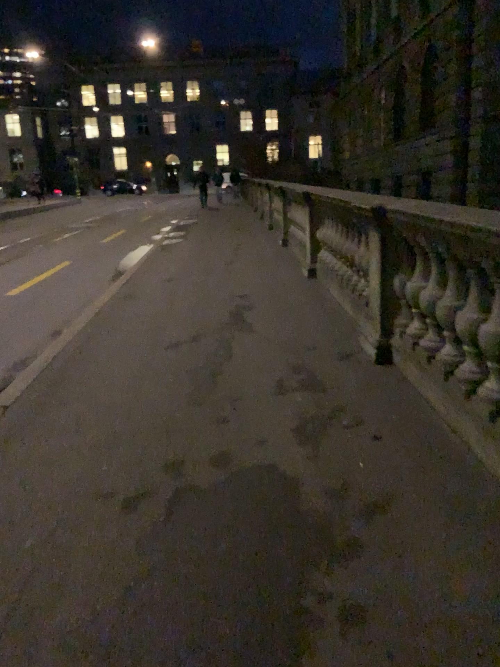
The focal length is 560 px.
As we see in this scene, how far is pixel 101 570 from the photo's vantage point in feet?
6.59

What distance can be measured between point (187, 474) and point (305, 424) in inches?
28.5

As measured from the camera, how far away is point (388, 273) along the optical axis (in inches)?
146

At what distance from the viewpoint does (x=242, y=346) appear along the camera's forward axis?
4.45 m

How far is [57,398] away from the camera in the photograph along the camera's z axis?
12.1 ft

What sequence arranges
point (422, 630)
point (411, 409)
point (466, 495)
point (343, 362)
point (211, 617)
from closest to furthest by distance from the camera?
point (422, 630) < point (211, 617) < point (466, 495) < point (411, 409) < point (343, 362)

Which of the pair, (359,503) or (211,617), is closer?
(211,617)

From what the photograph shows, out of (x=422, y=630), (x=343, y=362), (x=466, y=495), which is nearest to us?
(x=422, y=630)

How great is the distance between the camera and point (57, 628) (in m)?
1.75

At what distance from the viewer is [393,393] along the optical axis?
128 inches

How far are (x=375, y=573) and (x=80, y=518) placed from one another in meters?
1.22

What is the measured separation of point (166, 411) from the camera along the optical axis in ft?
11.0

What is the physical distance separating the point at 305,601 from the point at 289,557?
22 centimetres

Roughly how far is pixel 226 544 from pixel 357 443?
36.6 inches

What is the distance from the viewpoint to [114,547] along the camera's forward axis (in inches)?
84.1

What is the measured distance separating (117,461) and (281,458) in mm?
821

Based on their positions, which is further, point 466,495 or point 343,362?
point 343,362

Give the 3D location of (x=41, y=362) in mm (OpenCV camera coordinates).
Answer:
(-1670, 290, 4500)

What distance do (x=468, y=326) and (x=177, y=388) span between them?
6.15 feet

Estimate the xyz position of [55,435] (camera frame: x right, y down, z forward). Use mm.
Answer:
(-1091, 612, 3137)

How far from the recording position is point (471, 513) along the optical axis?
2141 mm

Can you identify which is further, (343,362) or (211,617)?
(343,362)

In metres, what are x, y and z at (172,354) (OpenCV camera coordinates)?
(-0.61, 0.22, 4.41)
